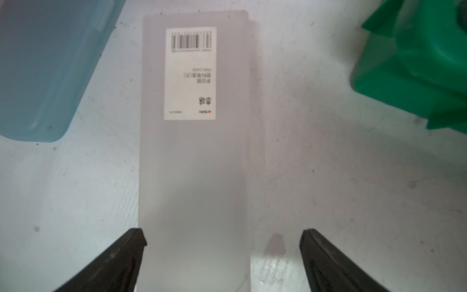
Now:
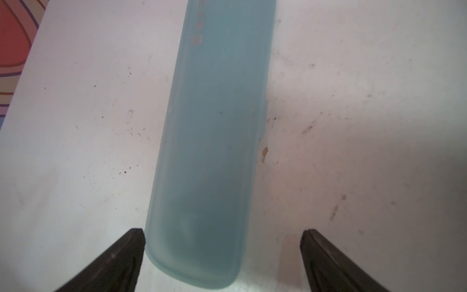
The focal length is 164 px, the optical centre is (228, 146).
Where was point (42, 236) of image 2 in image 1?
out of view
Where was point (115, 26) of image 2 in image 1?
out of view
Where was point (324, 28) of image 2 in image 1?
out of view
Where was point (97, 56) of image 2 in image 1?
out of view
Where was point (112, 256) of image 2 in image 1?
on the gripper
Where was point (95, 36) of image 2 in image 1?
out of view
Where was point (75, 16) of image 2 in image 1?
out of view
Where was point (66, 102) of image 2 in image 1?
out of view
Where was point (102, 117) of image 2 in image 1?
out of view
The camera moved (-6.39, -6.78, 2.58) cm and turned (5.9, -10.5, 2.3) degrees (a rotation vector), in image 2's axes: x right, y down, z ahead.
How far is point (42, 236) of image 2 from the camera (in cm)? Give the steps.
Same point in image 1: out of view, so can't triangulate
Estimated depth ≈ 15.9 cm
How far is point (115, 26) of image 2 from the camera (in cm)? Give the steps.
Same point in image 1: out of view, so can't triangulate
Estimated depth ≈ 17.5 cm
